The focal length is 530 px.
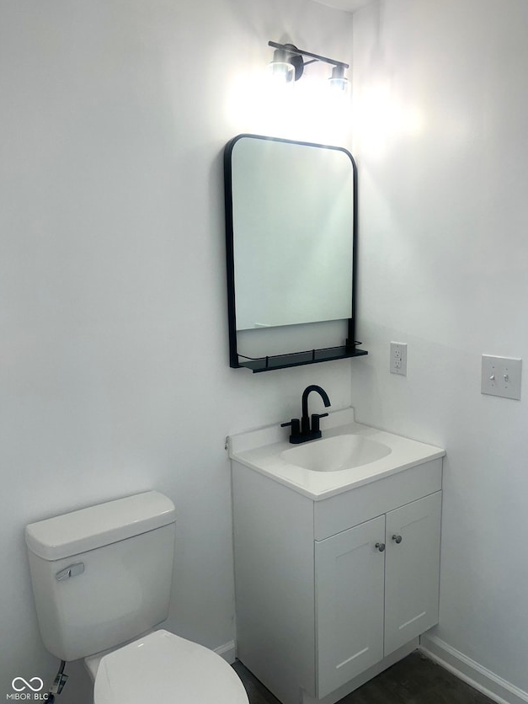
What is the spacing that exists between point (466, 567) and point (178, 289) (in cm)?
143

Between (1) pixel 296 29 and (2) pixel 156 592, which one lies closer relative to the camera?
(2) pixel 156 592

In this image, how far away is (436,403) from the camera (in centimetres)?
197

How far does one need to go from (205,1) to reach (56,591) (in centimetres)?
187

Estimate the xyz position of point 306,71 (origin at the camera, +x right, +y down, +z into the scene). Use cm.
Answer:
(16, -106, 202)

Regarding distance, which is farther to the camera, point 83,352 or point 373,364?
point 373,364

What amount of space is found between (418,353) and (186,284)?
0.90 meters

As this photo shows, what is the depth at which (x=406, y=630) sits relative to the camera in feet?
6.40

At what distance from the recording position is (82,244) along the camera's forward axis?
1.60 metres

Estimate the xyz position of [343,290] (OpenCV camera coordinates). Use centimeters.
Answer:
(33, -26, 222)

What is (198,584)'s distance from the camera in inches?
77.6

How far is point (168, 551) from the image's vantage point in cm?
168

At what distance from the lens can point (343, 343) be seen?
2.28 m

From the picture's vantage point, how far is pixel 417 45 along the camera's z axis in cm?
188

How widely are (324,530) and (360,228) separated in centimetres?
122

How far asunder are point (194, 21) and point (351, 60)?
0.72m

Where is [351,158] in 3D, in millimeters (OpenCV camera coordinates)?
(357, -787, 2170)

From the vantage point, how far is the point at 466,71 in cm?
173

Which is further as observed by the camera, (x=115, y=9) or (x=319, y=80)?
(x=319, y=80)

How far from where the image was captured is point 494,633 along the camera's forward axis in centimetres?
185

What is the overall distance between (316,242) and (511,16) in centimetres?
94
